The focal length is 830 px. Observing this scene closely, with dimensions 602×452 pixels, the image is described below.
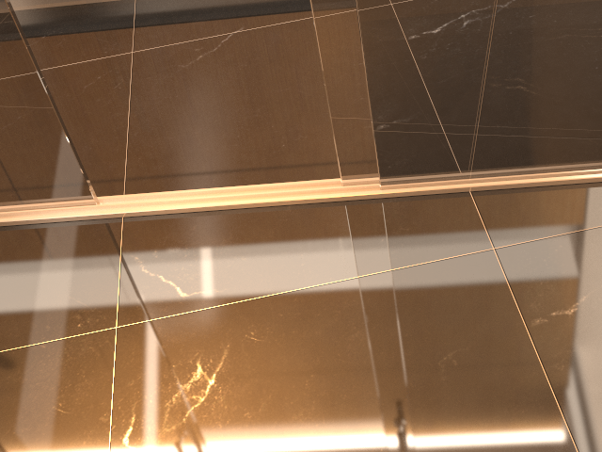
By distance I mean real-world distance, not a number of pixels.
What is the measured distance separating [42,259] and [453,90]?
1.25 metres

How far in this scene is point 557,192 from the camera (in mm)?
2281

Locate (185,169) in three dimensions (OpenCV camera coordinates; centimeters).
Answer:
(-36, -18, 261)

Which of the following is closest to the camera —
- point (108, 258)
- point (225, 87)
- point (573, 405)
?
point (573, 405)

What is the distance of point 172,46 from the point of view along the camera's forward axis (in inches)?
124

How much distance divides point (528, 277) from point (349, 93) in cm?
66

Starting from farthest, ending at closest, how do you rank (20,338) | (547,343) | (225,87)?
(225,87) > (20,338) > (547,343)

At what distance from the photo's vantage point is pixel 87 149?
277cm

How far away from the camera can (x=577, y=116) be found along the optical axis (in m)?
2.14

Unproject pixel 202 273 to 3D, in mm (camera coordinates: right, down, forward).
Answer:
(-264, 127, 2284)

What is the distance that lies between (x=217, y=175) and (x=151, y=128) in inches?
14.6

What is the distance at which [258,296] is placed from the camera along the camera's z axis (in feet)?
7.20

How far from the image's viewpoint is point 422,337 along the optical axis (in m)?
2.01

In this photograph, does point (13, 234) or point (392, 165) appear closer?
point (392, 165)

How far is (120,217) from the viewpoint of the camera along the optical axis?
2.50 m

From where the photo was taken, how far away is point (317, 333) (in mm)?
2075

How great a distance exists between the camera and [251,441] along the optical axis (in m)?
1.90

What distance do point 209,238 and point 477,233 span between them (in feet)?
2.45

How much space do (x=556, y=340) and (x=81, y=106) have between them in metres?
1.83

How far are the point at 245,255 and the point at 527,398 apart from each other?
85cm

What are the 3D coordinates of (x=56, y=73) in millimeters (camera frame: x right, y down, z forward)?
(-905, -566, 3130)

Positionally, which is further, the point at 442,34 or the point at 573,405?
the point at 442,34

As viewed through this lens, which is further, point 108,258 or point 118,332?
point 108,258
